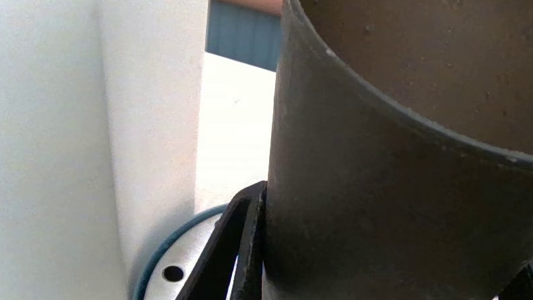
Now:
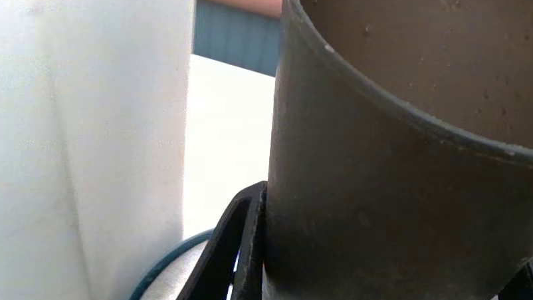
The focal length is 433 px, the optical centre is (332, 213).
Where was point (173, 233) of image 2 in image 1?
[186, 208]
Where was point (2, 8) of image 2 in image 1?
[73, 16]
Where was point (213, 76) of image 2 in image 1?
[222, 72]
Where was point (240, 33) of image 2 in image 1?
[249, 31]
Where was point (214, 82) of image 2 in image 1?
[223, 78]
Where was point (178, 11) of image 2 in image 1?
[195, 14]
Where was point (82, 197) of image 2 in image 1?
[118, 165]
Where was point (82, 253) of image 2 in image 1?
[115, 213]
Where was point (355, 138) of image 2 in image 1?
on the gripper
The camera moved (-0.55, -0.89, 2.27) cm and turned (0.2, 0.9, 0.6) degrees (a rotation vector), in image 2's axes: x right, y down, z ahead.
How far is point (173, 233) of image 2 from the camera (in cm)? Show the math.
Same point in image 1: (186, 208)
Lens distortion: small
Without the rotation = (186, 208) rotated by (-0.2, -0.9, -0.6) degrees = (178, 211)
Disparity in y = 211 - 233 = -22 px
Pixels from centre = 211 - 213 = -2 px
Depth = (focal length * move down - pixels from centre * move ahead) / disparity = (433 * (-0.89) - (-2) * 2.27) / (-22) = (-385.37 - (-4.54)) / (-22) = -380.83 / (-22) = 17.3 cm
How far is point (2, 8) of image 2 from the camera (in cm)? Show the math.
Same point in image 1: (73, 16)
Lens distortion: small
Without the rotation = (73, 16) rotated by (-0.2, -0.9, -0.6) degrees = (62, 19)
Disparity in x = 62 - 2 = 60 px
Pixels from centre = 62 - 332 = -270 px
Depth = (focal length * move right - pixels from centre * move ahead) / disparity = (433 * (-0.55) - (-270) * 2.27) / 60 = (-238.15 - (-612.9)) / 60 = 374.75 / 60 = 6.2 cm
